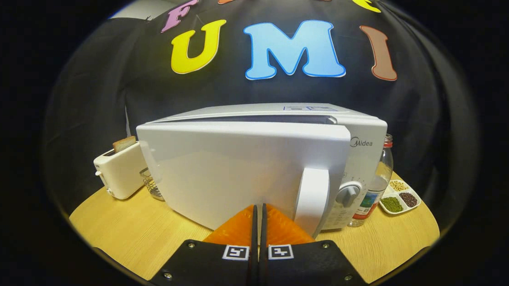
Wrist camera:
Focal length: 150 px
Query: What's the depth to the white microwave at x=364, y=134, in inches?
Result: Approximately 5.1 inches.
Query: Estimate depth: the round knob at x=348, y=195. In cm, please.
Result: Close to 15.7 centimetres.
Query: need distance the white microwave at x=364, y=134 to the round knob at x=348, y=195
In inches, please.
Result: Roughly 3.7 inches in a straight line.
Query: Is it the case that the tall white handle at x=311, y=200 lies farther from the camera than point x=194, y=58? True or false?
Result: False
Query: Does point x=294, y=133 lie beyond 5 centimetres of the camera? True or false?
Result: True
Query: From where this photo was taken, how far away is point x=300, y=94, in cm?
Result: Around 46.4 centimetres.
